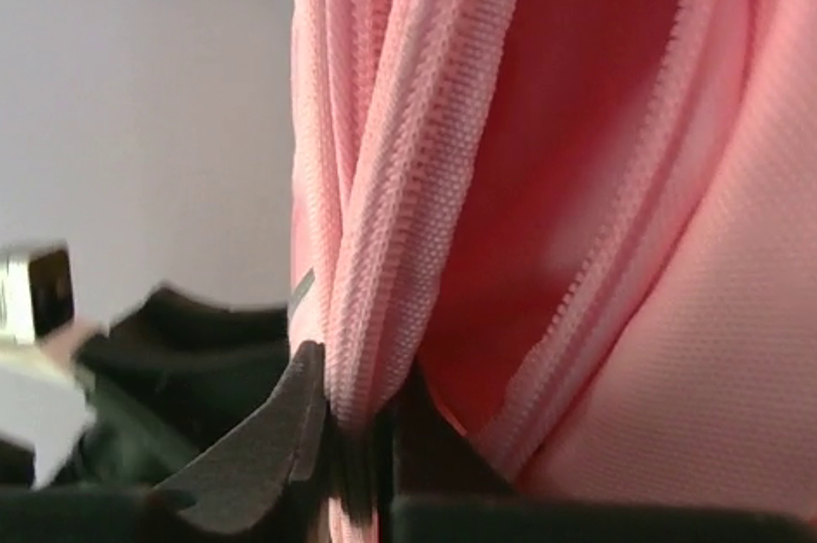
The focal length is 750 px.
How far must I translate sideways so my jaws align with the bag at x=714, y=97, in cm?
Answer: 5.7 centimetres to the right
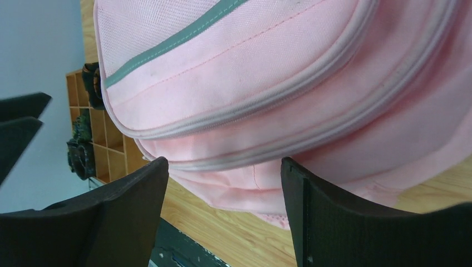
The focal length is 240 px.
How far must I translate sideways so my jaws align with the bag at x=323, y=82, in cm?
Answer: 5.0 centimetres to the right
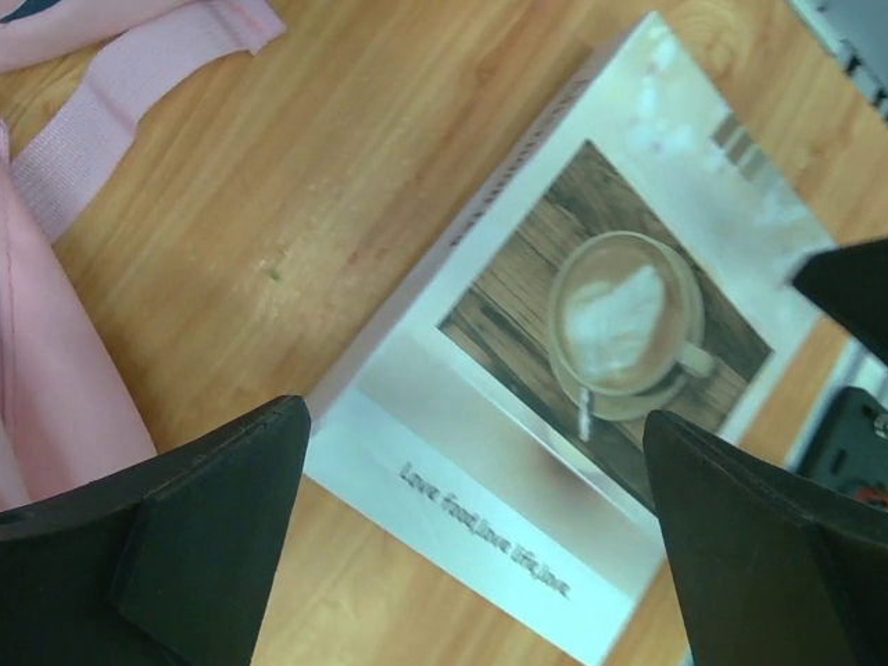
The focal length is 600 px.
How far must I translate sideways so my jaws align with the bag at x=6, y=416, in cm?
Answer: 13.5 centimetres to the left
